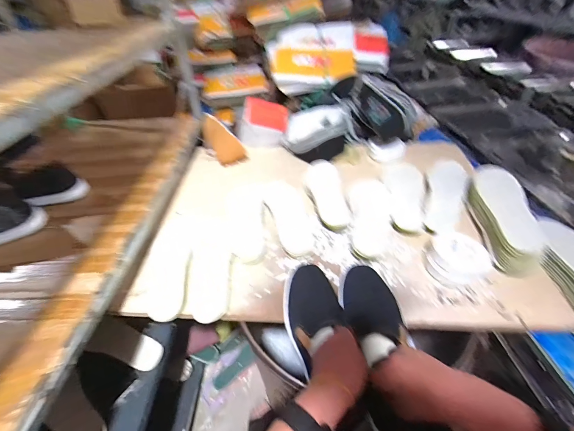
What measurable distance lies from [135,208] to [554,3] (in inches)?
74.36

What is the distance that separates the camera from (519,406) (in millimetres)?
263

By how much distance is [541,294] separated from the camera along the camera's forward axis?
498 millimetres

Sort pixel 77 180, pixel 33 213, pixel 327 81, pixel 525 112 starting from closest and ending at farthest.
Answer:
1. pixel 33 213
2. pixel 77 180
3. pixel 327 81
4. pixel 525 112

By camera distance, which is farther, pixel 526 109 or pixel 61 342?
pixel 526 109

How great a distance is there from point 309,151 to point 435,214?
403 millimetres

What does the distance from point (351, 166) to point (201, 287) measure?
0.54m

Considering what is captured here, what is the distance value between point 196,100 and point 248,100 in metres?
0.19

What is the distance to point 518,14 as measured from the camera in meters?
1.32

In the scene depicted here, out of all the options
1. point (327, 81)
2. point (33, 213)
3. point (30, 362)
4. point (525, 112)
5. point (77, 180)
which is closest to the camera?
point (30, 362)

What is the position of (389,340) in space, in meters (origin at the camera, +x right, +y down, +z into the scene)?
(0.167, 0.204, 0.436)

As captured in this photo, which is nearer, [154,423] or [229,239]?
[229,239]

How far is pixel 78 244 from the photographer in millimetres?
542

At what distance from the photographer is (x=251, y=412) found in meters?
0.91

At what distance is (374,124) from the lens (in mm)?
823

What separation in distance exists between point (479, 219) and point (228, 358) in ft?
3.03

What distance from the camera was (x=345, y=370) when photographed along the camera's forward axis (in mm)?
387

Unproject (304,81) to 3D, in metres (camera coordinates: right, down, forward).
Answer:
(0.070, -0.532, 1.069)

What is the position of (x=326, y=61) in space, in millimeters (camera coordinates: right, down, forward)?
(151, -588, 1025)

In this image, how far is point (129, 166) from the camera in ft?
2.45

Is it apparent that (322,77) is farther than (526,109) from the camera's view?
No

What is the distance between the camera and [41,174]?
23.53 inches

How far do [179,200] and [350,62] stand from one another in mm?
821
